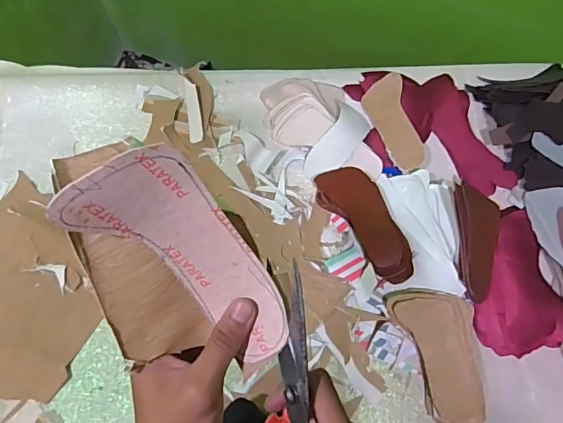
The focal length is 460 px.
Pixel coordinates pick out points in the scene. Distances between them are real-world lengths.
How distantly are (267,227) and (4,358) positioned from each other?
1.356 feet

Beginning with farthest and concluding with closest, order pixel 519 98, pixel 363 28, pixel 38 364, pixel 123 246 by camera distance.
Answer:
pixel 363 28, pixel 519 98, pixel 38 364, pixel 123 246

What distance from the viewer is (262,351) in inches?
11.45

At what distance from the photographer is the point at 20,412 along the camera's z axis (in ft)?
2.023

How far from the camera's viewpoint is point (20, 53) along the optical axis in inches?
46.71

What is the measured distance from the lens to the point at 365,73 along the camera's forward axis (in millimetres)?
792

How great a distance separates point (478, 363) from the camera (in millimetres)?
645

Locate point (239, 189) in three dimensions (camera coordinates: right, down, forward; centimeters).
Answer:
(-6.7, -3.5, 72.6)

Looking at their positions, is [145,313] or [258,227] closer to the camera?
[145,313]

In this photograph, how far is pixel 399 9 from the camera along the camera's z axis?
1.070 metres

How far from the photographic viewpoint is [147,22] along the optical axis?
1506mm

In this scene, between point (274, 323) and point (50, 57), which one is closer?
point (274, 323)

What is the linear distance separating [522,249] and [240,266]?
22.05 inches

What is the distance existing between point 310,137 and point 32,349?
1.709ft

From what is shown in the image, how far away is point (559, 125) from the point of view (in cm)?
70.6

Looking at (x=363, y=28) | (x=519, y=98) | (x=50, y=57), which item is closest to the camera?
(x=519, y=98)

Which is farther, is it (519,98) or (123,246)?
(519,98)

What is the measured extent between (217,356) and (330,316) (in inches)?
16.00

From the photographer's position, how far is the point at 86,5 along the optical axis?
4.451 ft

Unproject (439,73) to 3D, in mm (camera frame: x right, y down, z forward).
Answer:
(279, -244, 808)

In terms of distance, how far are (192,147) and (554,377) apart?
641mm

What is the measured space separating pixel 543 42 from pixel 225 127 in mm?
758

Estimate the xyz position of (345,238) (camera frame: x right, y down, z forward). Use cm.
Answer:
(10.0, 4.2, 70.5)
